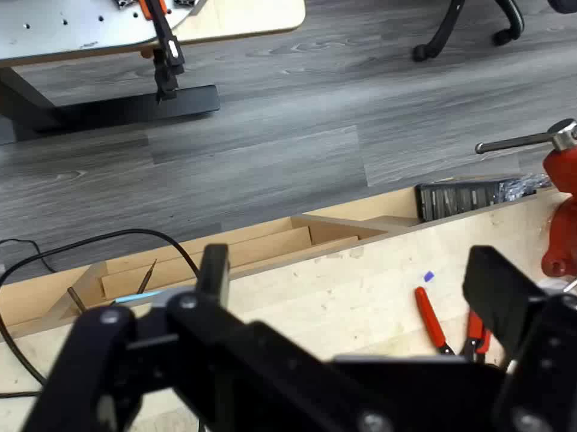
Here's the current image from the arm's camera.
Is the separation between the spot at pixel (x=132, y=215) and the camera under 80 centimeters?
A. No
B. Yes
A
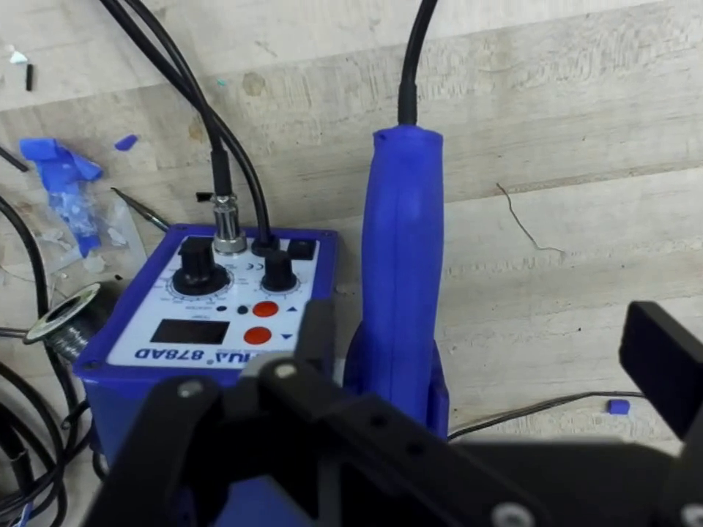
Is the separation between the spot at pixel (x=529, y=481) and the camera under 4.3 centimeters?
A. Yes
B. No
B
